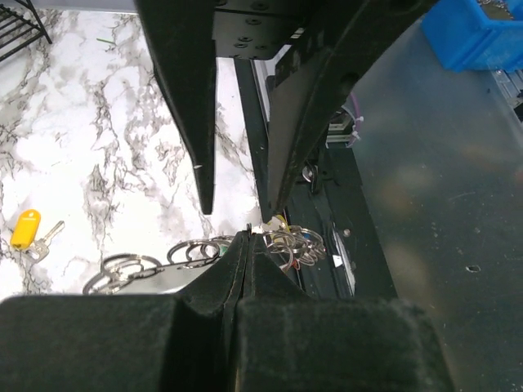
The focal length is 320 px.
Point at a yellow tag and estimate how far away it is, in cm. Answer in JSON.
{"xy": [26, 228], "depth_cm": 36.3}
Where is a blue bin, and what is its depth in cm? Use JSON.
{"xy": [467, 40], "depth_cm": 57.1}
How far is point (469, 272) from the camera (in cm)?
45.7
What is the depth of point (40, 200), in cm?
38.4
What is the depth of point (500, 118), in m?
0.611
